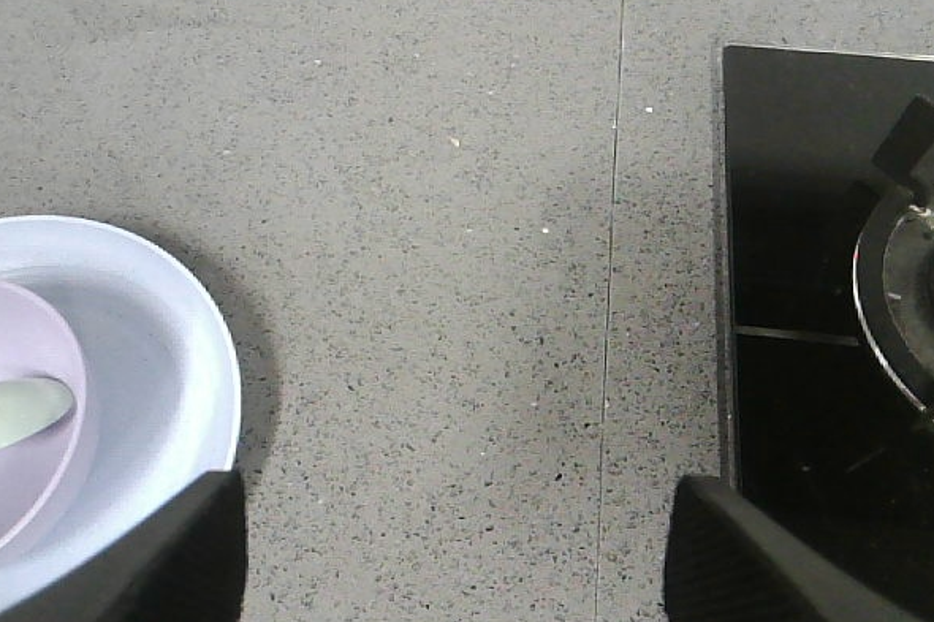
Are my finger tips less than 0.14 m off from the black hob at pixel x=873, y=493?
no

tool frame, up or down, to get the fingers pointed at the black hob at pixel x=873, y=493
down

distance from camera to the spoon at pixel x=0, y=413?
0.337 m

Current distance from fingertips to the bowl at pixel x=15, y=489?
0.304 m

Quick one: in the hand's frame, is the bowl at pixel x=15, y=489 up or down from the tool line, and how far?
down by 0.117 m

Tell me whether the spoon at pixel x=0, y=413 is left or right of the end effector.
left

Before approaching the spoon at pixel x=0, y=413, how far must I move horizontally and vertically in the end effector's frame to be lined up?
left by 0.196 m, down by 0.081 m

